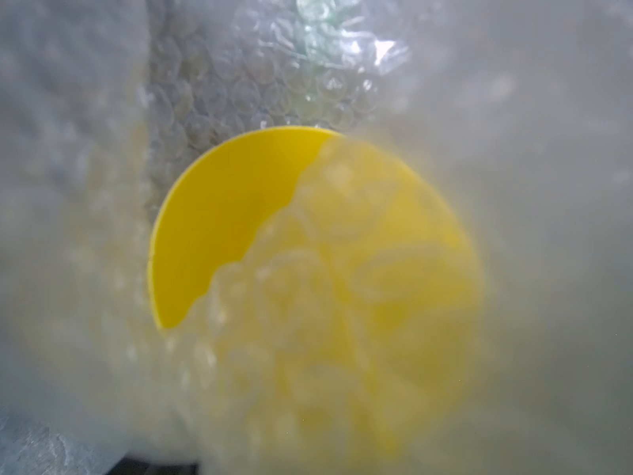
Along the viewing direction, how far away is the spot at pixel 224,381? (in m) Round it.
0.10 m
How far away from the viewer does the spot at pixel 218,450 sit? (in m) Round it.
0.08 m
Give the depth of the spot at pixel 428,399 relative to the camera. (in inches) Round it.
5 in
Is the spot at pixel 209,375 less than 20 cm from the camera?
Yes
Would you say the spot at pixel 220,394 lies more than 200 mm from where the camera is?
No
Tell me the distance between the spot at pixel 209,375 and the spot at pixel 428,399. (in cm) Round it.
9 cm
